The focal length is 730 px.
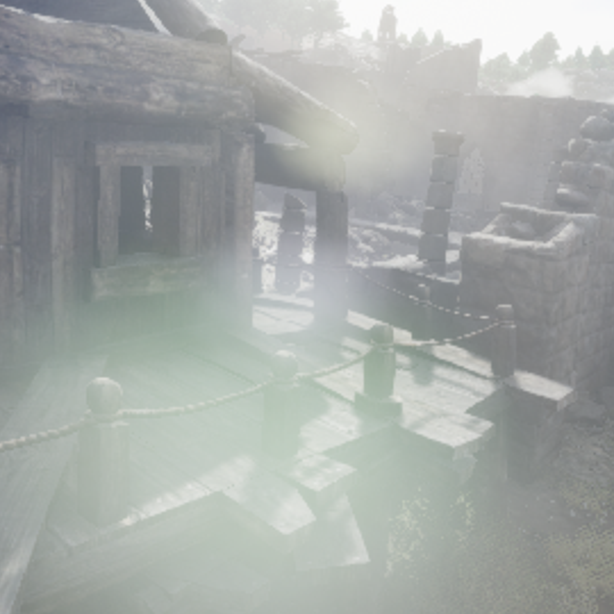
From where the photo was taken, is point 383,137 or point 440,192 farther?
point 383,137

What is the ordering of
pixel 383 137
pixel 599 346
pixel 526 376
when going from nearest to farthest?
pixel 526 376, pixel 599 346, pixel 383 137

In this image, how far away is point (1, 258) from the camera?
5912 mm

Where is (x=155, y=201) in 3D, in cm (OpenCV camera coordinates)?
(-152, -110, 728)

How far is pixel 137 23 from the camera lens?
7640 mm

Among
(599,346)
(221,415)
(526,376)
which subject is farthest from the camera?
(599,346)

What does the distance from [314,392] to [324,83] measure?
1198 inches

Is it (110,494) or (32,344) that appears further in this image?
(32,344)

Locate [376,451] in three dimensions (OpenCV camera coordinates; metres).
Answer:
(0.59, 1.17, 6.36)

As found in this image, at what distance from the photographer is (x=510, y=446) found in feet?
33.5

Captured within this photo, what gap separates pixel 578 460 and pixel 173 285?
23.2 feet

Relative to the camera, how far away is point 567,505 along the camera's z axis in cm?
956

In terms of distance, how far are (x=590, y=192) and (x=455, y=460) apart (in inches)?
276

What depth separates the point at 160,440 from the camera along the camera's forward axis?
5.46m

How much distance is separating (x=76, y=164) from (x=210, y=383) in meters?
2.27

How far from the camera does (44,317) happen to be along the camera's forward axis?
628 centimetres

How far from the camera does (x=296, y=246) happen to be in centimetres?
1600

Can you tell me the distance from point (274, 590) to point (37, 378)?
9.98 feet

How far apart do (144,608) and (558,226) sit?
7.99 m

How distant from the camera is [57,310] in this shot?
637cm

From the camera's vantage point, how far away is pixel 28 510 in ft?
13.8

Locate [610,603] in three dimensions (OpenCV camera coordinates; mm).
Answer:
(3050, 2907, 7698)

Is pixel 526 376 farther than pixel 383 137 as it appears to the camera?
No
